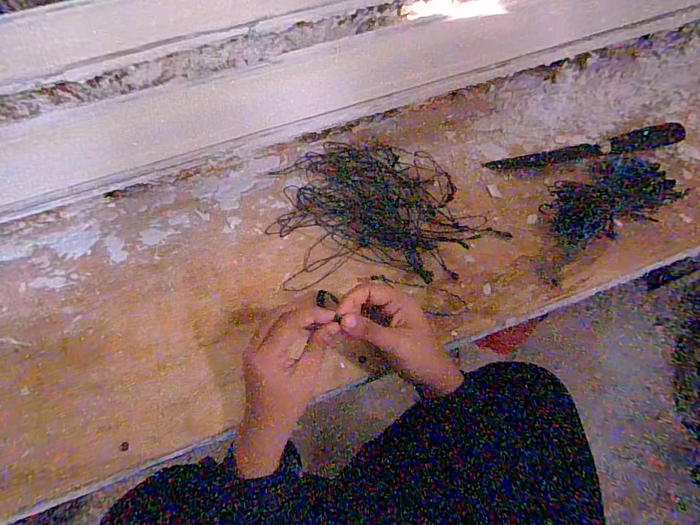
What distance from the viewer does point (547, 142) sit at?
512 mm

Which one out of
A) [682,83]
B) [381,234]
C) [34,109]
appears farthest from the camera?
[682,83]

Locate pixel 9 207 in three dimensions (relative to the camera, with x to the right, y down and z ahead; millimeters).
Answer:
(-366, -59, 416)

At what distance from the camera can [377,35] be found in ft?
1.82

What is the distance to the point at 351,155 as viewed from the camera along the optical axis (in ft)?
1.61

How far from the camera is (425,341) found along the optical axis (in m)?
0.40

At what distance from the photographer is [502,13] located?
1.819 feet

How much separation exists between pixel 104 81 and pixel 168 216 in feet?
0.71

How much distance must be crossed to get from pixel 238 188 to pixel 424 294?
256 millimetres

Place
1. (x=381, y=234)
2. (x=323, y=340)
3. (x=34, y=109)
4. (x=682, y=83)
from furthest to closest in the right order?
(x=682, y=83)
(x=34, y=109)
(x=381, y=234)
(x=323, y=340)

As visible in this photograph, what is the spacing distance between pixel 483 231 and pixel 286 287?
0.24m

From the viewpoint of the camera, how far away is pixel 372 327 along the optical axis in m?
0.40

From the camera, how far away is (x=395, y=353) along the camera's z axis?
1.301 feet

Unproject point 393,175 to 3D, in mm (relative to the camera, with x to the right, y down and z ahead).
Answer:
(53, -106, 471)

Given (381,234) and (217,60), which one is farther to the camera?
(217,60)

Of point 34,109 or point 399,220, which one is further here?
point 34,109

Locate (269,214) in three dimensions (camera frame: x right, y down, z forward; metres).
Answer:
(-0.095, -0.056, 0.456)

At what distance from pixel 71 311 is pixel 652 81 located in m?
0.82

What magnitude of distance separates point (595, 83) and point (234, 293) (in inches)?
22.76

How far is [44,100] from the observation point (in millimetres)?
504

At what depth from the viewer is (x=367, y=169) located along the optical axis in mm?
477

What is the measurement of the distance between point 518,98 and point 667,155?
0.671 feet
